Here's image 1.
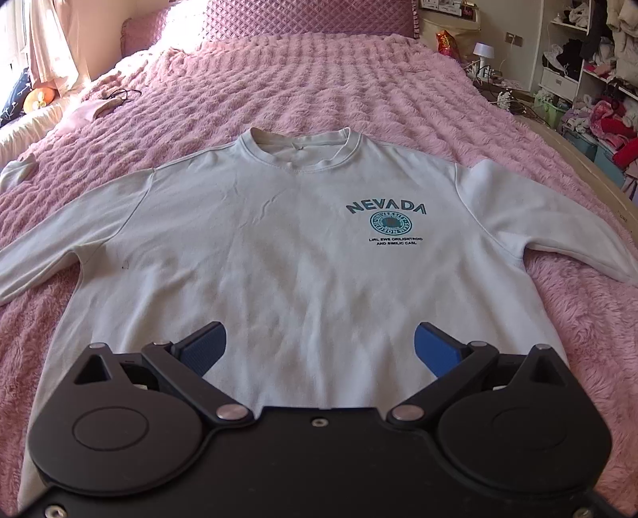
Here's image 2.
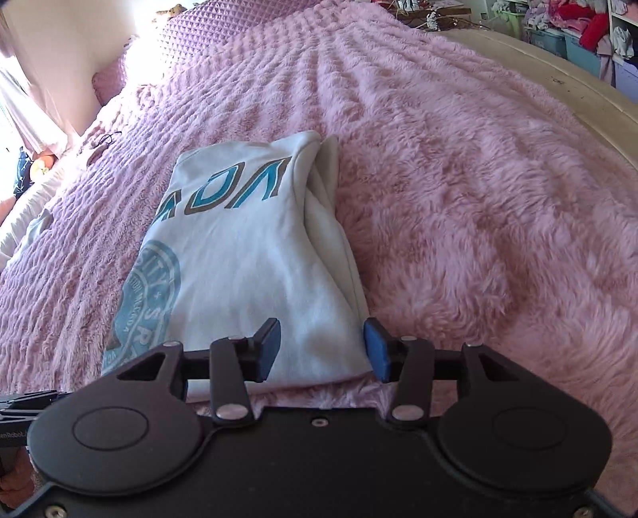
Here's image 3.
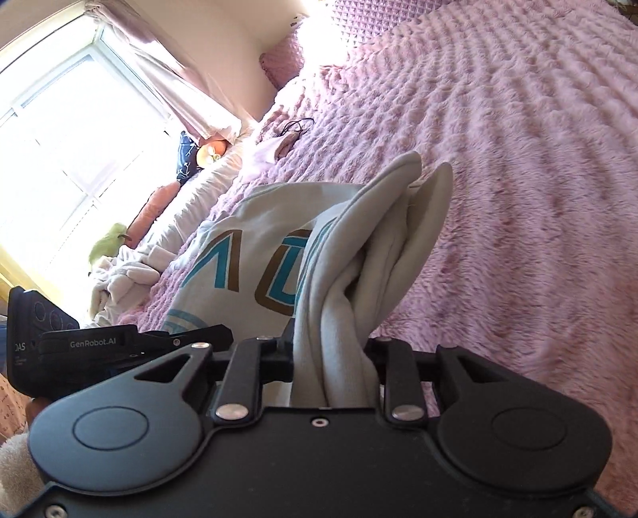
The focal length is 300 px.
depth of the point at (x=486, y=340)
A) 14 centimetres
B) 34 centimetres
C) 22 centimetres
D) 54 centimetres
C)

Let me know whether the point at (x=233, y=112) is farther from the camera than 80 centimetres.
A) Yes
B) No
A)

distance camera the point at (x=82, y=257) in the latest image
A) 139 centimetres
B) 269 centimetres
A)

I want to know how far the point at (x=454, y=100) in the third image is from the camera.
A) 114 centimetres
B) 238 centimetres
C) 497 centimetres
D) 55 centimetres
D)

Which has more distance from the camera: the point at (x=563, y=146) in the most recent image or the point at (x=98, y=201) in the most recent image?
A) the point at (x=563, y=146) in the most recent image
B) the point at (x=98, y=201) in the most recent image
B)

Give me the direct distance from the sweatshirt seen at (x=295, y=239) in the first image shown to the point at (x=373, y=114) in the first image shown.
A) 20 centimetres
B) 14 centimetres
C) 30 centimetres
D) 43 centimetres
D)

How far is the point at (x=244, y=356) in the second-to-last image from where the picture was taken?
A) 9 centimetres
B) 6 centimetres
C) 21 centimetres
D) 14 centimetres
A)

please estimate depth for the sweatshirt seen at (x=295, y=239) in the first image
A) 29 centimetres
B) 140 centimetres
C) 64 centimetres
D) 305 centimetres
A)

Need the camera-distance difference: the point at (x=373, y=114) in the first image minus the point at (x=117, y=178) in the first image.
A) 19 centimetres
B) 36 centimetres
A)

